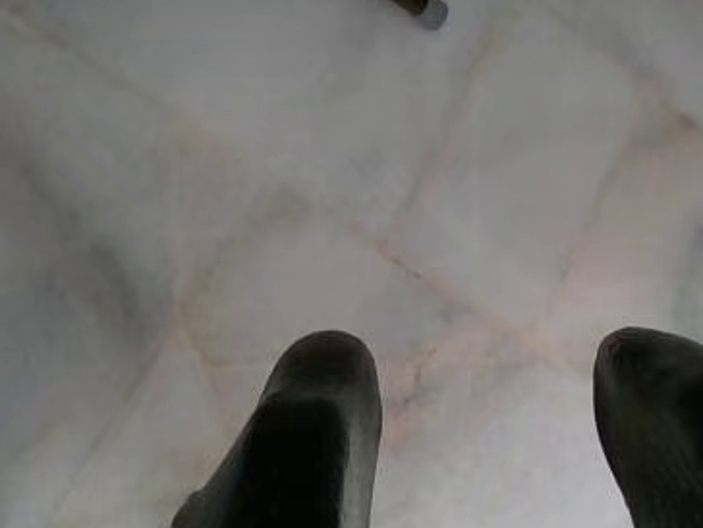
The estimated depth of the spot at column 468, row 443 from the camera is 25.4 inches.
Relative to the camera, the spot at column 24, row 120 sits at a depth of 26.8 inches.
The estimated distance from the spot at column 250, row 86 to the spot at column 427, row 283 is 9.0 inches.
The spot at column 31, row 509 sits 25.0 inches from the camera.
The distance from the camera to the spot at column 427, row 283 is 26.2 inches.
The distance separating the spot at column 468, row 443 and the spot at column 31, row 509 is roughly 14.1 inches.
